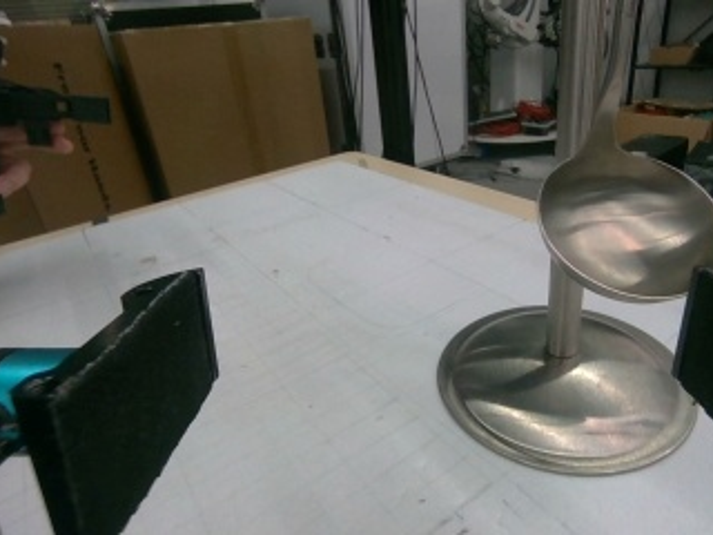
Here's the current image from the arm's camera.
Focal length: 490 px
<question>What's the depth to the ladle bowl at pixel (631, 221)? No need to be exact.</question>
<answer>23 centimetres</answer>
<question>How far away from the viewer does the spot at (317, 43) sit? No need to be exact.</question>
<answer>228 centimetres</answer>
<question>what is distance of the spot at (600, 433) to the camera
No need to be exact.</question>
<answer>24 centimetres</answer>
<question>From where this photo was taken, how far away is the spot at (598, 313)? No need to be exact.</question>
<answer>33 centimetres</answer>
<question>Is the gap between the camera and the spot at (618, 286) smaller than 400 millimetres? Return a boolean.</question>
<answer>true</answer>
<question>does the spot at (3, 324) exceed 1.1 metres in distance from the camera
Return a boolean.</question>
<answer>false</answer>
